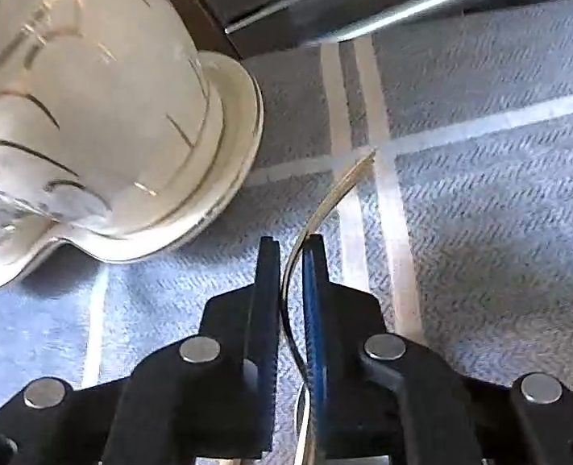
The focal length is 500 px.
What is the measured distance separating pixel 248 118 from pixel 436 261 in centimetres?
8.4

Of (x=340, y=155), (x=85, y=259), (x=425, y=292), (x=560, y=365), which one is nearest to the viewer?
(x=560, y=365)

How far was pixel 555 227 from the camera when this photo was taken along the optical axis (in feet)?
0.445

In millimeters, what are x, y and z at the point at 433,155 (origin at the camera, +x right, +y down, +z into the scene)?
(51, -26, 166)

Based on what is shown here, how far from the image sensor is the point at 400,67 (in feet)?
0.611

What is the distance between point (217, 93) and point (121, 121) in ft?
0.182

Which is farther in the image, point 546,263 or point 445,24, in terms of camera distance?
point 445,24

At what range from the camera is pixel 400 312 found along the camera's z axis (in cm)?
14.8

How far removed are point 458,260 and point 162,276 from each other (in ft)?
0.370

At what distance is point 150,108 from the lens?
0.142m

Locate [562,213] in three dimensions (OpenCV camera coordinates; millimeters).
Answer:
(84, -2, 136)

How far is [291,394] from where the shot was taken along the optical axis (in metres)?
0.151

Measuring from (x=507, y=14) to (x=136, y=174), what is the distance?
0.155m

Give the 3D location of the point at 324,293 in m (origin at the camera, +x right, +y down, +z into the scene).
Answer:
(0.008, 0.013, 0.105)

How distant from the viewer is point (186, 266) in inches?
7.56

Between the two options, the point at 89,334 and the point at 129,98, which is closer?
the point at 129,98

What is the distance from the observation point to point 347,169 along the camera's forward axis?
17.8 cm

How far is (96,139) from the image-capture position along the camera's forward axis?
133mm

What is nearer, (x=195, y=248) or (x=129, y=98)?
(x=129, y=98)

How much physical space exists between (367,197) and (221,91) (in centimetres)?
6.9

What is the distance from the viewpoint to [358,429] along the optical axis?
0.073 meters

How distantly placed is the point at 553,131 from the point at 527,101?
0.016 metres

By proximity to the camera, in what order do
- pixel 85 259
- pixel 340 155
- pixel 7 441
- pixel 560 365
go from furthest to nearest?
pixel 85 259
pixel 340 155
pixel 560 365
pixel 7 441
